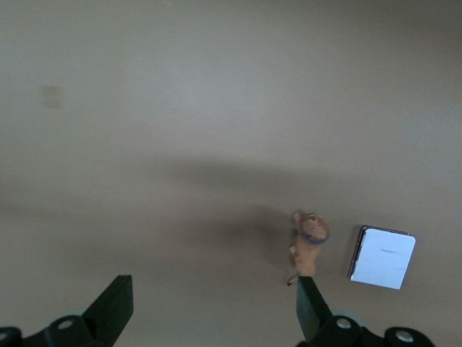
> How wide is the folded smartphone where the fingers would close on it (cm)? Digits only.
8.1
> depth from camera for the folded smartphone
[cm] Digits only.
41.1
